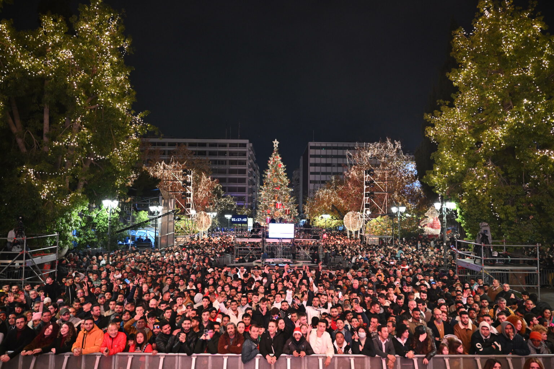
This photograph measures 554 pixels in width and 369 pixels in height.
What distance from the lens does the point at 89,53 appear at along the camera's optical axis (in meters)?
18.7

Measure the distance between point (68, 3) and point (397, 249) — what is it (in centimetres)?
2320

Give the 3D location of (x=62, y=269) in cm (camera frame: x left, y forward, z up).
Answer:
(819, 1570, -324)

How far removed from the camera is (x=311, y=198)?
71688 mm

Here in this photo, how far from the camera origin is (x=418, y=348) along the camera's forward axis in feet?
21.0

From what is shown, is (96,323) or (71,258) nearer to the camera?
(96,323)

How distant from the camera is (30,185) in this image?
671 inches

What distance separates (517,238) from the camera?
17.2 m

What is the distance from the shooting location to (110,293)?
10094mm

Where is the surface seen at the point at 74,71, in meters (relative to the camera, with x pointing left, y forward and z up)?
(9.07, 18.41, 5.07)

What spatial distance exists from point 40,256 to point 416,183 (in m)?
34.7

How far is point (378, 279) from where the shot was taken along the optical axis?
43.6ft

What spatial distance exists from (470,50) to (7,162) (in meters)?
21.7

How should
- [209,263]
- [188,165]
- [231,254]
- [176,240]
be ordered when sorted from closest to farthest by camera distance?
[209,263] < [231,254] < [176,240] < [188,165]

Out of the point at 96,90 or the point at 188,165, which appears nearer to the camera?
the point at 96,90

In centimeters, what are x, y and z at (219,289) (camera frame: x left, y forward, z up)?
(137, 990, -254)

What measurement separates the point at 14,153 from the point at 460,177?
2008 cm

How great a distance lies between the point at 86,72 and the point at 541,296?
21150 millimetres

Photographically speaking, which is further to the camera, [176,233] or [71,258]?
[176,233]

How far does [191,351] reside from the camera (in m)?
6.33

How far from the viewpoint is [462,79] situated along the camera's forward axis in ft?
63.1

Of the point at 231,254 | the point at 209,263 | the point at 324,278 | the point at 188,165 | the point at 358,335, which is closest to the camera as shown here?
the point at 358,335

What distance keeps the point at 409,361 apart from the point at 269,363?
83.8 inches
